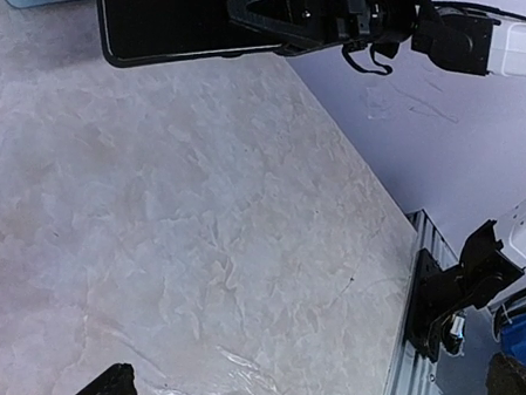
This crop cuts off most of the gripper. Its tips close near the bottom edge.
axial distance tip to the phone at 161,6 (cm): 21.2
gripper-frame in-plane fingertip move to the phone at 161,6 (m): left by 0.097 / up by 0.084
